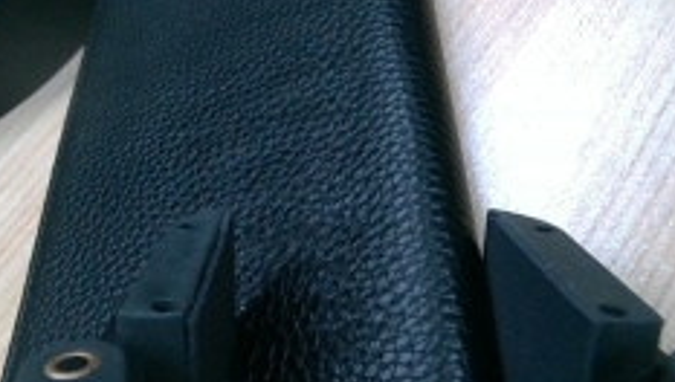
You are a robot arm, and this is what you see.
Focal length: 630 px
Q: Depth of the black leather wallet at column 265, row 68 from the viewer? Use a full sentence.
A: In this image, the depth of the black leather wallet at column 265, row 68 is roughly 13.7 centimetres.
Q: What's the distance to the surface at column 233, row 59 from the camera position? Use a full sentence.
A: The surface at column 233, row 59 sits 14.5 centimetres from the camera.
Q: What's the distance from my viewpoint to the surface at column 479, row 342? Use a full sentence.
A: From the viewpoint of this photo, the surface at column 479, row 342 is 8.7 centimetres away.
Q: distance camera the surface at column 241, row 10
Use a full sentence.
A: In this image, the depth of the surface at column 241, row 10 is roughly 15.8 centimetres.
